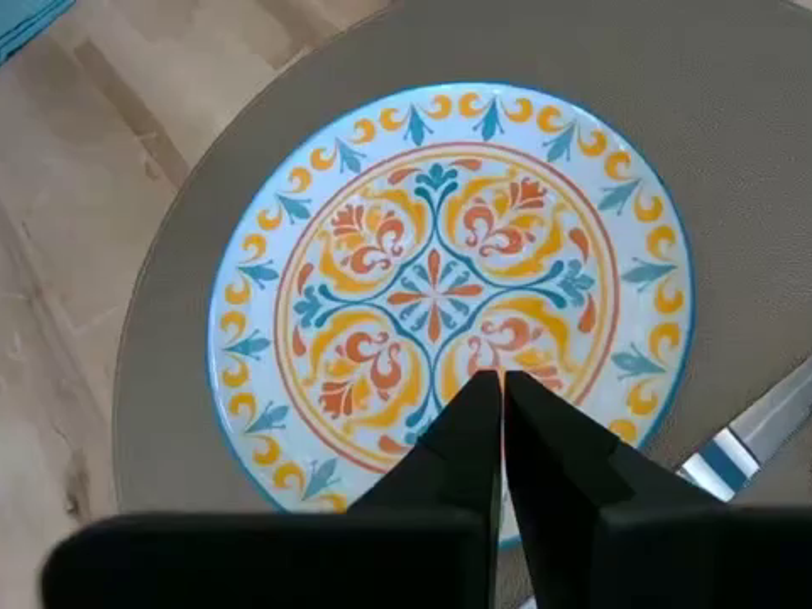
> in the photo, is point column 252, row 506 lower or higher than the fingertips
lower
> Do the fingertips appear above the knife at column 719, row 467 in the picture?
yes
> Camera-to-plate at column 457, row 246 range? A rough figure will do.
24 cm
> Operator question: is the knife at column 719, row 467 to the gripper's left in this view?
no
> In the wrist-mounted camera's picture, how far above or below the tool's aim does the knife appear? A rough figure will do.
down: 6 cm
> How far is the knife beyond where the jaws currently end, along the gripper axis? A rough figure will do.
6 cm
